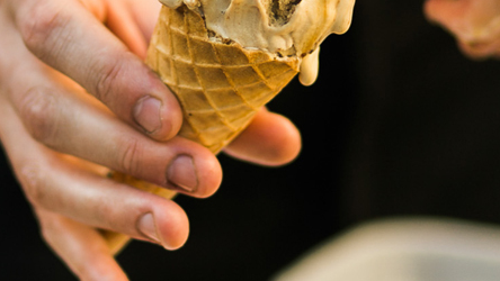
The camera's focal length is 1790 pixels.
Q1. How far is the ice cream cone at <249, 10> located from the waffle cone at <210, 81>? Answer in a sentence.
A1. The distance is about 4.6 centimeters.

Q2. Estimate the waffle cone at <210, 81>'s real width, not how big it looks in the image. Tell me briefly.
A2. Looks like 5.9 centimeters.

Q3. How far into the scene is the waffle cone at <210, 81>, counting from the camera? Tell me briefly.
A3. Approximately 73.5 centimeters.

